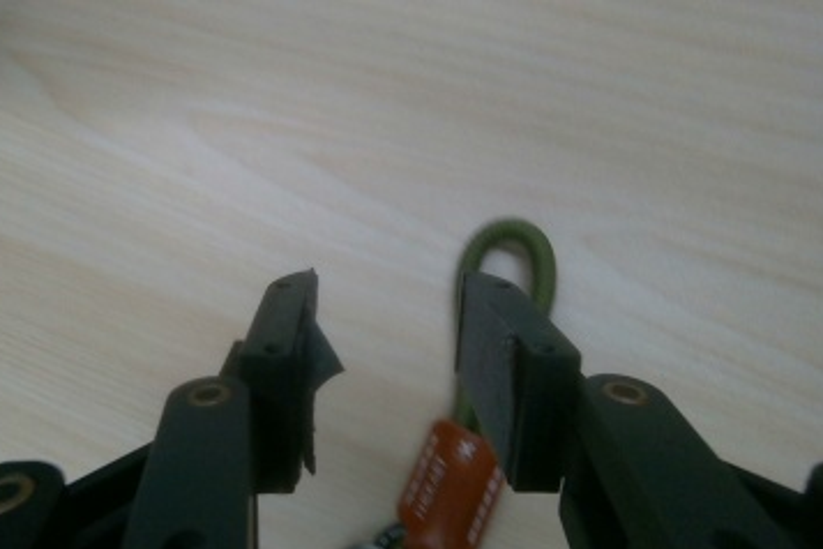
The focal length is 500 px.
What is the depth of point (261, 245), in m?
0.178
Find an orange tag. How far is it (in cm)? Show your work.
Pixel: (448, 485)
Opposite edges: (408, 477), (489, 513)
Apparent span = sqrt((489 - 408)**2 + (513 - 477)**2) = 89 px
Real span ~ 2.5 cm
Depth = focal length * real span / apparent span = 500 * 2.5 / 89 = 14.0 cm
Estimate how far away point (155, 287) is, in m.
0.180
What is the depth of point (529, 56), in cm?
17.7
